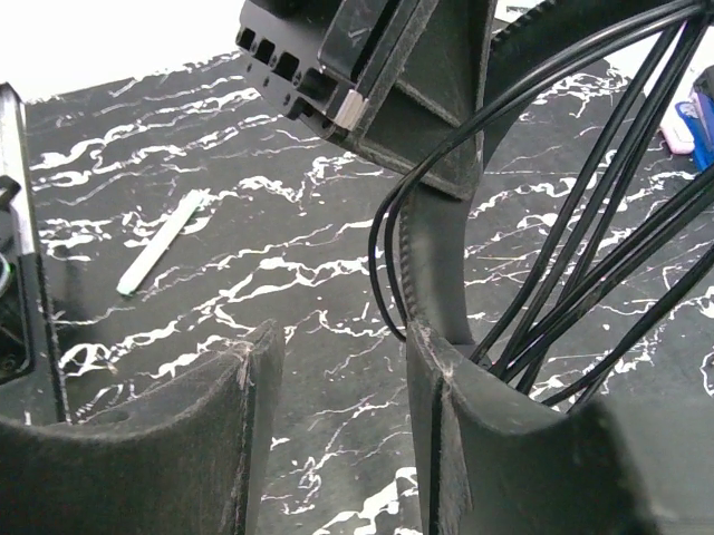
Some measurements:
Input: How far from the camera would you say the surface at (539,25) is?
Options: 50 millimetres | 28 millimetres | 89 millimetres | 157 millimetres
Output: 157 millimetres
Input: How much further from the camera does the surface at (177,38) appear to be than the surface at (451,118)?
Options: 459 millimetres | 223 millimetres
Output: 459 millimetres
Input: Find the depth of the surface at (191,244).
Options: 220 millimetres | 453 millimetres
Output: 453 millimetres
Input: What's the camera depth reading for the surface at (167,395)?
Options: 87 millimetres | 42 millimetres | 177 millimetres | 364 millimetres
Output: 87 millimetres
Input: camera to the surface at (681,99) longer than camera to the surface at (12,338)?
Options: Yes | No
Output: Yes
